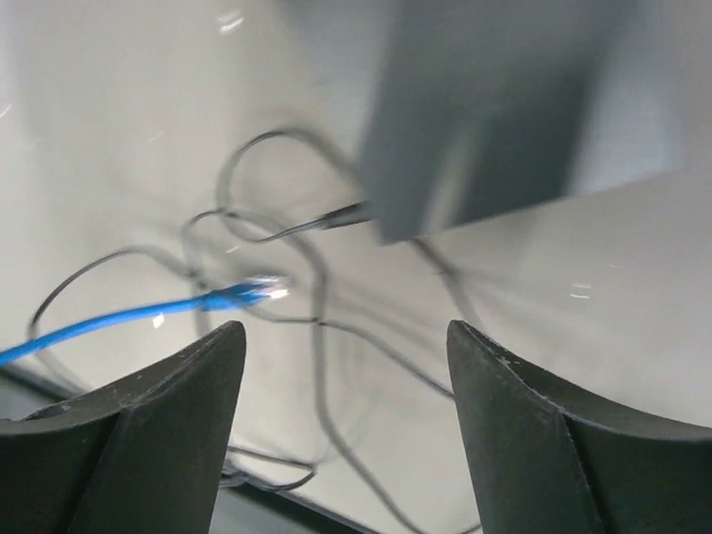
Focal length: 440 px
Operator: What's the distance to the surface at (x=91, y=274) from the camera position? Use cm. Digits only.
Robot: 28.4
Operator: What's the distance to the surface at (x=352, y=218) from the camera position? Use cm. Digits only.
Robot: 20.2
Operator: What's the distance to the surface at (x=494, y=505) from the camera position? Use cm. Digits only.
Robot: 10.2
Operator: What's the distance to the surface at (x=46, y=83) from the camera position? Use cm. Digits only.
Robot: 22.2
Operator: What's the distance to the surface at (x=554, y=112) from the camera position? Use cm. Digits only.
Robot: 13.6
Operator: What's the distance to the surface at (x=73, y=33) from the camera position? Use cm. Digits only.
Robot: 20.3
